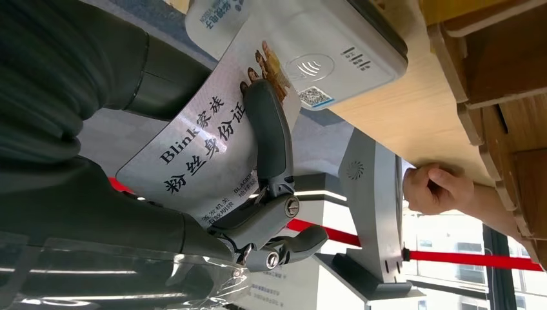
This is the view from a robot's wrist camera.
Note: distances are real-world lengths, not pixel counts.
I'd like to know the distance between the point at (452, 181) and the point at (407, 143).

Best guess: 10.6 cm.

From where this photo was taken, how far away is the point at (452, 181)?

About 38.7 cm.

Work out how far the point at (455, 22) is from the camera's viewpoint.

9.0 cm, roughly.

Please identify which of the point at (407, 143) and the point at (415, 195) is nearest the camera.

The closer one is the point at (407, 143).

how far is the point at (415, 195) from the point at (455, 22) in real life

Somewhere around 37.0 cm.

